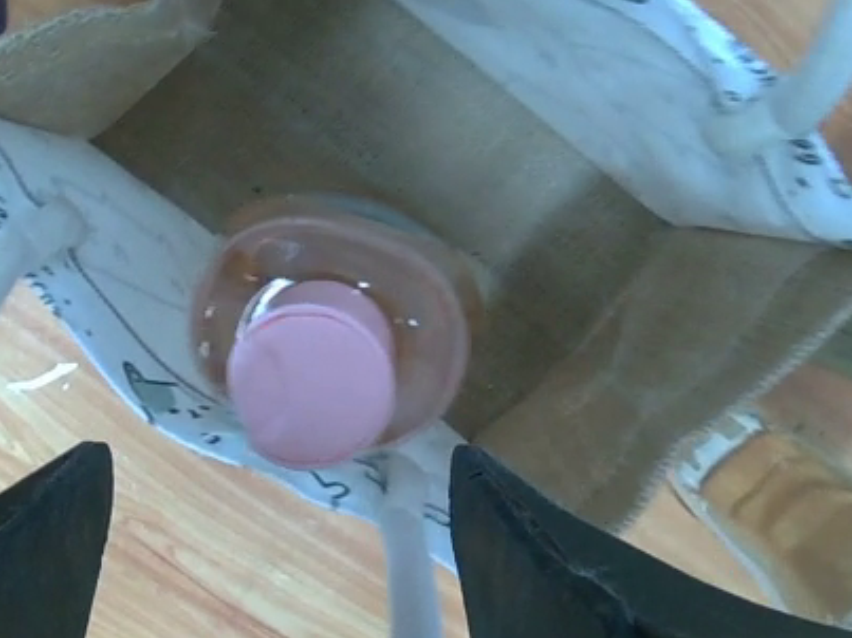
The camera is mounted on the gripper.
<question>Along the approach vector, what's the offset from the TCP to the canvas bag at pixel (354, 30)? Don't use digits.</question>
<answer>twenty-two centimetres</answer>
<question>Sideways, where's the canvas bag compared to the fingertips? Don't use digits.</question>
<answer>right by two centimetres</answer>
